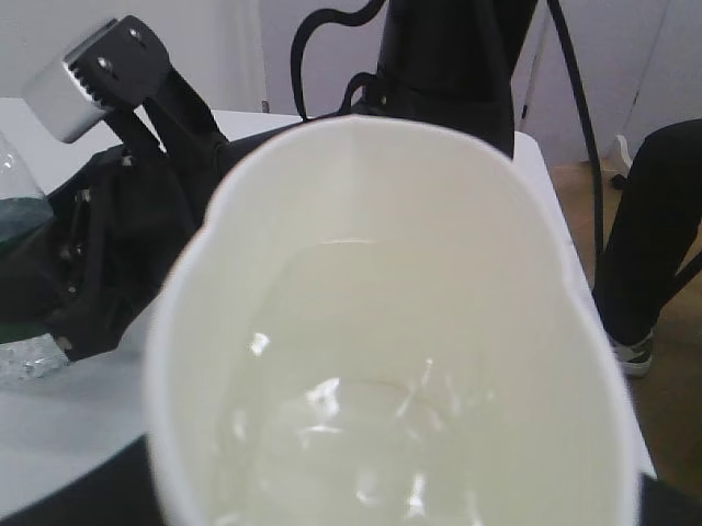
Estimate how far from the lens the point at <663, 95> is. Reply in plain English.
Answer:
1.77m, roughly.
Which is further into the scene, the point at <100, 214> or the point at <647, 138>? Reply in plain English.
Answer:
The point at <647, 138> is further away.
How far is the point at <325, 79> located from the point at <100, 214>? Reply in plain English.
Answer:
Straight line: 1.44m.
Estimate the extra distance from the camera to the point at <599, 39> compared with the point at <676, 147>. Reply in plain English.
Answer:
Approximately 0.67m.
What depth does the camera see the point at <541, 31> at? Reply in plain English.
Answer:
1.54m, roughly.
